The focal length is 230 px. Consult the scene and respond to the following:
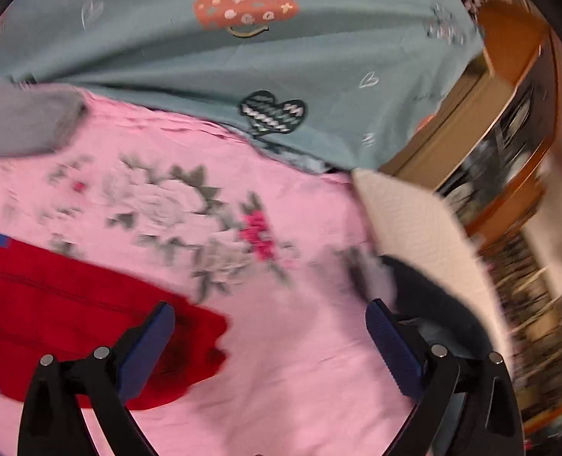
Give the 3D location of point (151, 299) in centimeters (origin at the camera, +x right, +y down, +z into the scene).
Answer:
(-11.8, 6.5, 18.3)

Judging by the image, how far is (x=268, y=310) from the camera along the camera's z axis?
25.5 cm

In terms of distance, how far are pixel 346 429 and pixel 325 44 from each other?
0.60 m

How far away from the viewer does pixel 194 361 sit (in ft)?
0.56

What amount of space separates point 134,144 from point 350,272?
1.404ft

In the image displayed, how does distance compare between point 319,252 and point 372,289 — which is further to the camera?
point 319,252

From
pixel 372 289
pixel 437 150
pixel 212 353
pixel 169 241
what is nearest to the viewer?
pixel 212 353

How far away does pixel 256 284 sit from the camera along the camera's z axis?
0.882ft

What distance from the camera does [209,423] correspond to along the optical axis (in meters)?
0.14

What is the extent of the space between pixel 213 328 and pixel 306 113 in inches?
17.46

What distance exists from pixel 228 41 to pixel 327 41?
17.7 centimetres

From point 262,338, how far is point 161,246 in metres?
0.14

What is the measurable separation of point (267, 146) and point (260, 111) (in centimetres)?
7.6

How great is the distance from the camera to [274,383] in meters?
0.20

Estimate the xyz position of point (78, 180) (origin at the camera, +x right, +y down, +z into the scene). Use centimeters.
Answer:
(-23.7, -5.9, 19.3)

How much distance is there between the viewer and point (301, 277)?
336 mm

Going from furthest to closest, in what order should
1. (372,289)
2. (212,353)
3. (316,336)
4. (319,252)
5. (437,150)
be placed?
1. (437,150)
2. (319,252)
3. (372,289)
4. (316,336)
5. (212,353)

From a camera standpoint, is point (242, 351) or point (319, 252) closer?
point (242, 351)

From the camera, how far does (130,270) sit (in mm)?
187

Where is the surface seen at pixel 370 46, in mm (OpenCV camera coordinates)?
(181, -362, 334)

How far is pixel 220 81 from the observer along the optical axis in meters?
0.34

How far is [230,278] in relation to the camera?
9.87 inches
